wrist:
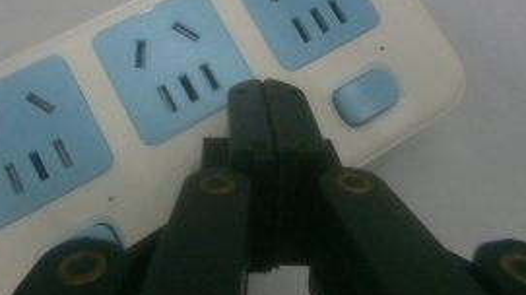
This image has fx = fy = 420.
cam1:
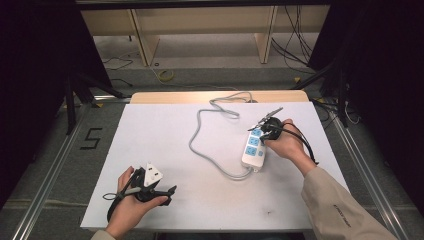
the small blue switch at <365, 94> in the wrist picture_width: 0.4 inches
